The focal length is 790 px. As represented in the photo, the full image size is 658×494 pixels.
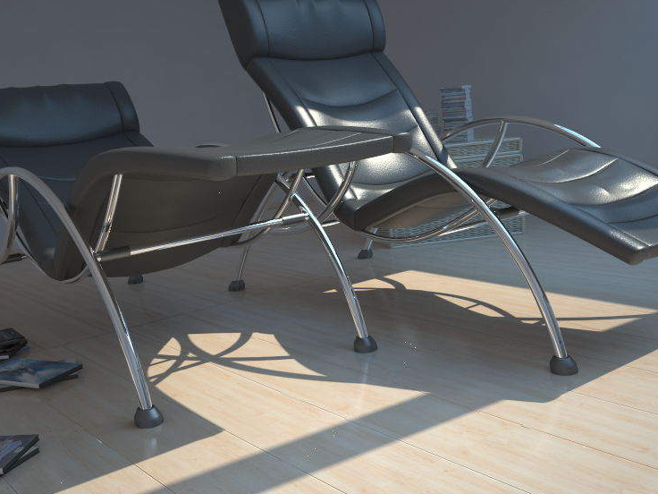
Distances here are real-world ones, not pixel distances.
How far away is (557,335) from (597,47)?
2710 millimetres

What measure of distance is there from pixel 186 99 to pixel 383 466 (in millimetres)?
4377

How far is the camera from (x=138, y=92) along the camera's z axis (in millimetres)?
5433

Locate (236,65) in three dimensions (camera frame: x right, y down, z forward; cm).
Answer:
(-68, -133, 589)

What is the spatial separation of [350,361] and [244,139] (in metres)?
3.80

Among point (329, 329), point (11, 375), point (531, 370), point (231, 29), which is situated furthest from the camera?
point (231, 29)

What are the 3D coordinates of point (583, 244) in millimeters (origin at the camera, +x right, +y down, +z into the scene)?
(1232, -10, 3851)

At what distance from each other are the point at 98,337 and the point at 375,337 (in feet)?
3.48

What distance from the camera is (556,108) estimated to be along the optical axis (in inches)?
184

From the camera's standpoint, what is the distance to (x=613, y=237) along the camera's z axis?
6.87 feet

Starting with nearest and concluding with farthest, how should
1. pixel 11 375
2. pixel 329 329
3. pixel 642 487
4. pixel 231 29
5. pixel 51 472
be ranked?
pixel 642 487, pixel 51 472, pixel 11 375, pixel 329 329, pixel 231 29

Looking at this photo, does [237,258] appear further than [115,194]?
Yes

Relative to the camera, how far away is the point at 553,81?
4648mm

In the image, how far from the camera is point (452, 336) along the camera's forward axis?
2.59m

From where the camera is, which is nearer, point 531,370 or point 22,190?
point 531,370

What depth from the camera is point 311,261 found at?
4.01 m

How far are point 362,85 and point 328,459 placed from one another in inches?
78.8

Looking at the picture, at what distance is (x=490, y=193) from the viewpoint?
234cm

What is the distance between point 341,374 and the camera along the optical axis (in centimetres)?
232

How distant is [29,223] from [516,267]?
2018 mm

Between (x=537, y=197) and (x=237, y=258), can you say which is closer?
(x=537, y=197)

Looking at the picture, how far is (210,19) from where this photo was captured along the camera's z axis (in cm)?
573

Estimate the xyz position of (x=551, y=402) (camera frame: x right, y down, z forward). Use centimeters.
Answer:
(56, 39, 199)
